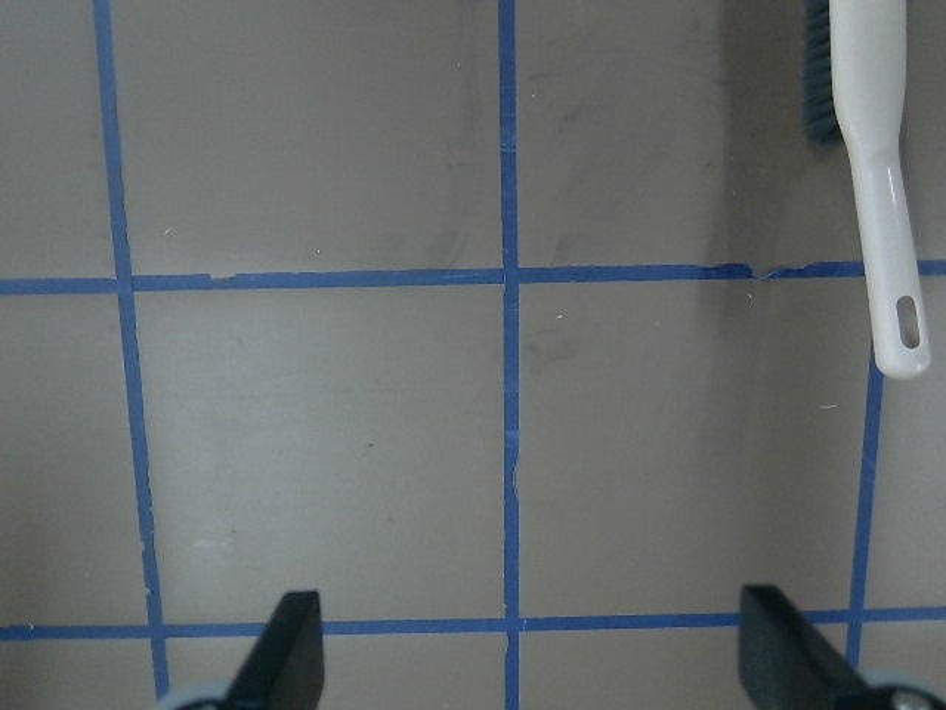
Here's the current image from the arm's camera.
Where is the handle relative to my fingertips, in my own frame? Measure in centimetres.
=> 20.9 centimeters right, 7.0 centimeters up and 20.7 centimeters forward.
